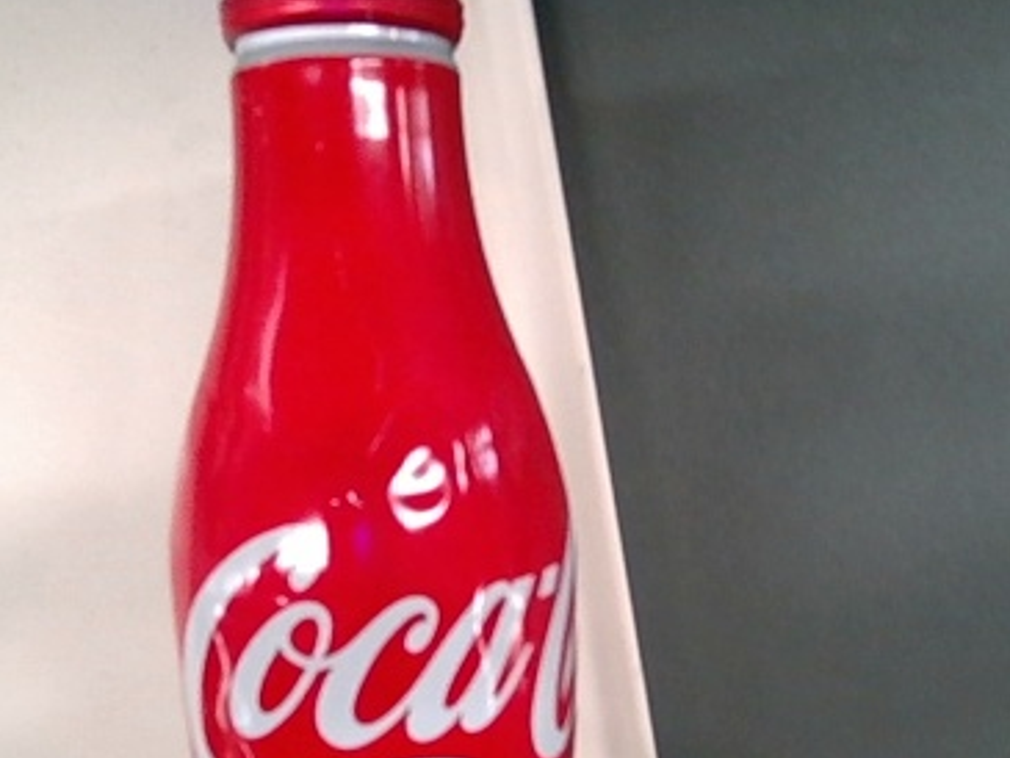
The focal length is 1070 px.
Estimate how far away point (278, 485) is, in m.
0.109
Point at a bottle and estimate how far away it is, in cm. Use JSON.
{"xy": [372, 543], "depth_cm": 10.8}
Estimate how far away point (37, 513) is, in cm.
25.4
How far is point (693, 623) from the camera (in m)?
0.260
